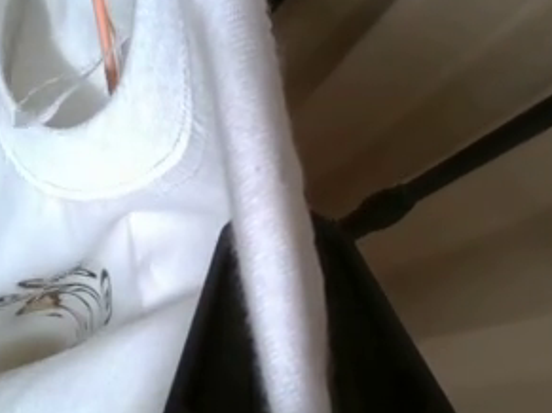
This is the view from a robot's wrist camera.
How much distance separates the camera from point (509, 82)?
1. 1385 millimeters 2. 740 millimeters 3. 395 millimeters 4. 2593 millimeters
2.
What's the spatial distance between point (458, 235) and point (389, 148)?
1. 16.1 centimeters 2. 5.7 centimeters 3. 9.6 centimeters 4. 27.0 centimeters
1.
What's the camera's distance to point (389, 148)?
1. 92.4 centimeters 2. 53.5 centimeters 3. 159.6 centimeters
1.
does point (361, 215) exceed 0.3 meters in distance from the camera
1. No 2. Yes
2.
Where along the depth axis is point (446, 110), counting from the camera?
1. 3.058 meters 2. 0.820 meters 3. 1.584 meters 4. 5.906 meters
2.
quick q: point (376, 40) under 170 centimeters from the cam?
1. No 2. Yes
2.
